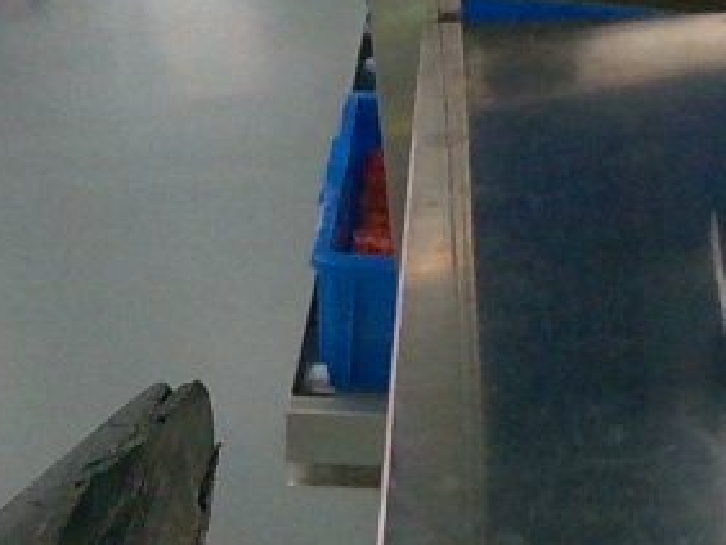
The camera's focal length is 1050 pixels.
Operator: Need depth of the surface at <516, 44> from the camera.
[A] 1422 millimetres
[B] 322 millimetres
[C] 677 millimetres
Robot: C
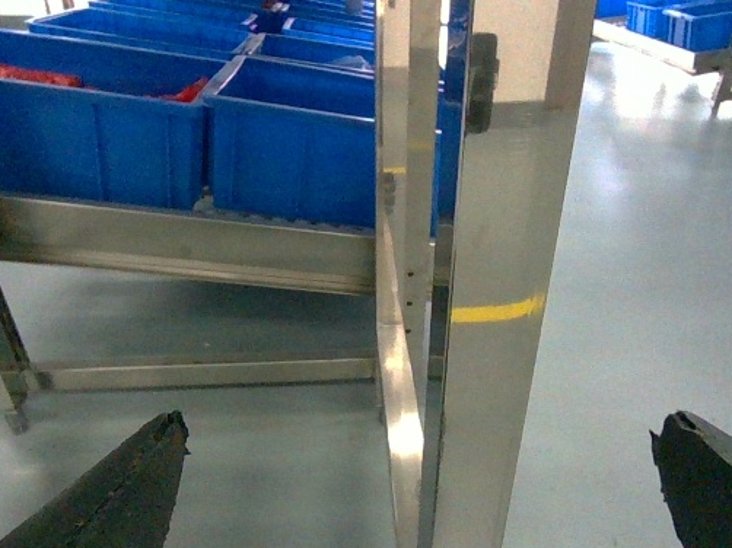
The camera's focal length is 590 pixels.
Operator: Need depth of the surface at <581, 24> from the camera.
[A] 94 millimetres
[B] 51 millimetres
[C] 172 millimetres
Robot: C
